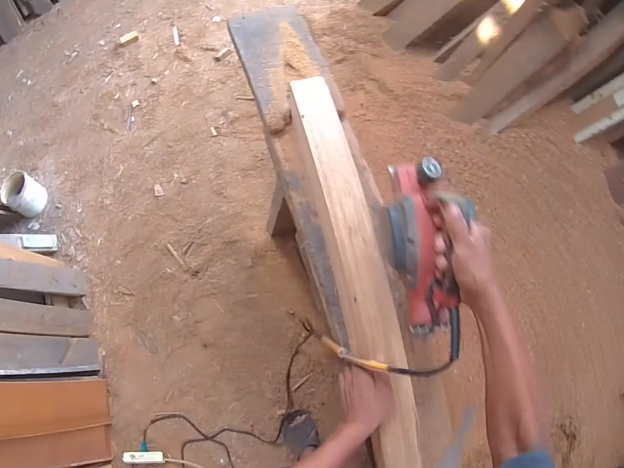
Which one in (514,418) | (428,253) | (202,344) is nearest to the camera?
(514,418)

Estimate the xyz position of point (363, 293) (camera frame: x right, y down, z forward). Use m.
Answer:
(0.086, 0.098, 0.620)

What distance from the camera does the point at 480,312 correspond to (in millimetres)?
446

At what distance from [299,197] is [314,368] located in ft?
2.565

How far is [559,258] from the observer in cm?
89.0

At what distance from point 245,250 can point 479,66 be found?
1.104m

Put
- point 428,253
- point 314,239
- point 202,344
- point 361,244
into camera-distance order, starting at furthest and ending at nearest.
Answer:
1. point 202,344
2. point 314,239
3. point 361,244
4. point 428,253

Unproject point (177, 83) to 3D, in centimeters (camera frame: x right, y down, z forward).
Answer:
(-64.5, -75.2, 167.3)

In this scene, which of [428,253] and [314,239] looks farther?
[314,239]

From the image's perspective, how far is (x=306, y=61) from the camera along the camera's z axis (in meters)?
0.827

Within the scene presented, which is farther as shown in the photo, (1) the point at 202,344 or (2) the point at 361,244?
(1) the point at 202,344

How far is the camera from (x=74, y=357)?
3.710 feet

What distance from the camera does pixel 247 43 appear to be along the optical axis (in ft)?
2.717

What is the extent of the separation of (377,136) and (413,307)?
1.097 meters

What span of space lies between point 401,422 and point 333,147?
492mm

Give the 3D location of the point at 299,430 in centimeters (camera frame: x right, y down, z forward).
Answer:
(-2.5, 70.7, 123.3)

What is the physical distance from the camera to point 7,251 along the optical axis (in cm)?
105.8

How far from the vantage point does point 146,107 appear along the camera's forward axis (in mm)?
1632

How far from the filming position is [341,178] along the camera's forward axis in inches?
26.13

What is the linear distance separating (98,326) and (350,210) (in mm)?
1199

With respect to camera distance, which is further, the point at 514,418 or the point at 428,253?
the point at 428,253

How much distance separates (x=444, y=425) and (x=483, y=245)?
1.460ft

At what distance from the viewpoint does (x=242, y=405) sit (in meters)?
1.273
